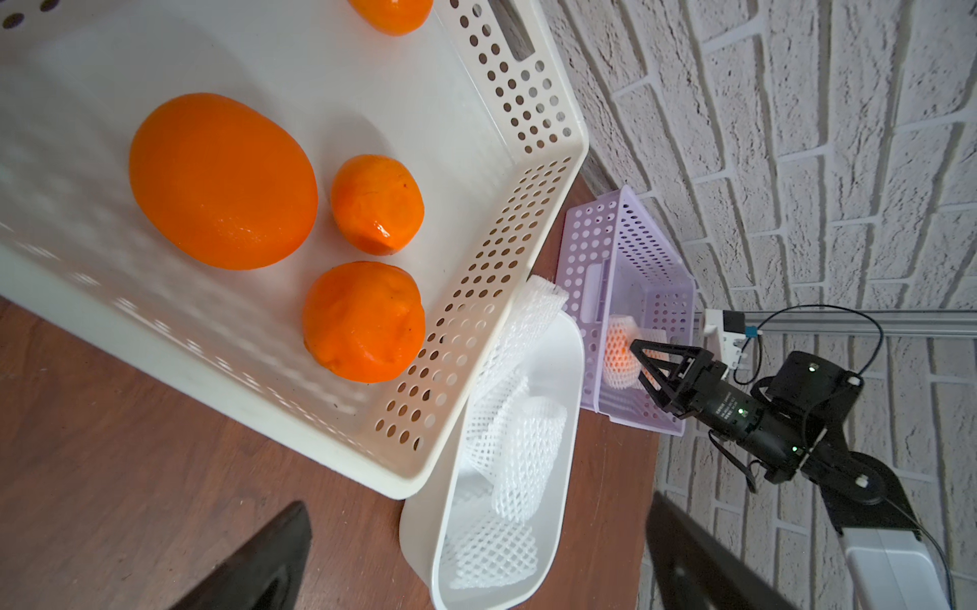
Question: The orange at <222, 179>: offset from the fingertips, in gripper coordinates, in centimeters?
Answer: 11.6cm to the left, 7.0cm up and 10.1cm forward.

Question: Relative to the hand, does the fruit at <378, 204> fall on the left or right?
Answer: Left.

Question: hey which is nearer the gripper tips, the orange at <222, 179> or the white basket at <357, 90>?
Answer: The orange.

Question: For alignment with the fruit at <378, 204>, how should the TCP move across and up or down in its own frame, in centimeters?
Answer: 6.5cm to the left and 4.8cm up.

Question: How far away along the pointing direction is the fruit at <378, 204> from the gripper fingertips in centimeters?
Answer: 16.1cm.

